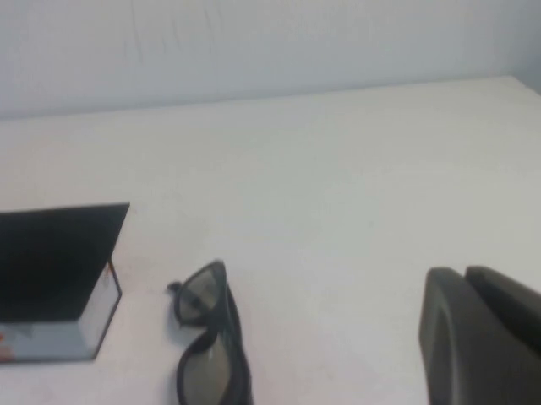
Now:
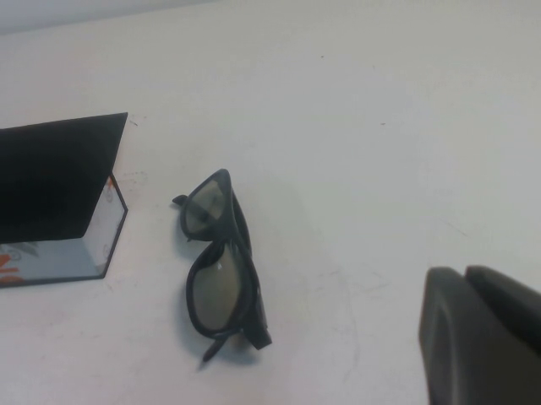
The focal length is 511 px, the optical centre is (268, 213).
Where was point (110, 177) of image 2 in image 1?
[108, 263]
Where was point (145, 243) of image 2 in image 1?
[137, 328]
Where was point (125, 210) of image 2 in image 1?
[119, 294]
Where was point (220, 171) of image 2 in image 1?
[215, 261]
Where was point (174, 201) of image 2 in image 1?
[168, 287]
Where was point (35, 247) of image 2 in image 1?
[29, 327]
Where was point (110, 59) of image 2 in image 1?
[114, 149]
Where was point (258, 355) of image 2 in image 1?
out of view
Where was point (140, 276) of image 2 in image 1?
[130, 361]
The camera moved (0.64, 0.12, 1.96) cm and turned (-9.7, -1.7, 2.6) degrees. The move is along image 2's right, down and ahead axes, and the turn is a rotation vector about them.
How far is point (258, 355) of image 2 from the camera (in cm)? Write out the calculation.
Match in image 1: out of view, so can't triangulate
Depth by eye ≈ 28.2 cm
